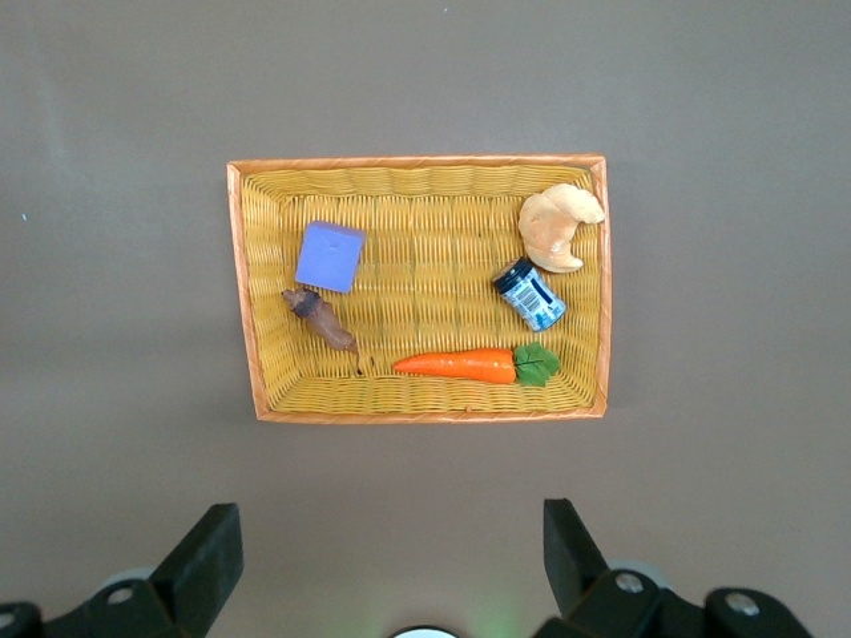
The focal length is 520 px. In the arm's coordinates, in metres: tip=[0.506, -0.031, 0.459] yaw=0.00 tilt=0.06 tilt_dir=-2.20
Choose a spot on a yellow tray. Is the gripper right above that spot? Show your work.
Yellow tray: pixel (246, 294)
Spot straight below the gripper: (429, 309)
Gap right in the picture ≈ -0.191 m
Gap up in the picture ≈ 0.027 m
Picture right, in the arm's axes = (cos(yaw), sin(yaw)) = (cos(0.00), sin(0.00)) = (1.000, 0.000)
Picture up, in the arm's axes = (-sin(yaw), cos(yaw)) = (0.000, 1.000)
Move = gap right × picture right + gap up × picture up = -0.191 × (1.000, 0.000) + 0.027 × (0.000, 1.000) = (-0.191, 0.027) m
Target = tip + move = (0.506, -0.031) + (-0.191, 0.027) = (0.315, -0.004) m
Distance to move = √((-0.191)² + 0.027²) = 0.193 m
Lined up (within 0.02 m)? 0.193 ≥ 0.02, so no
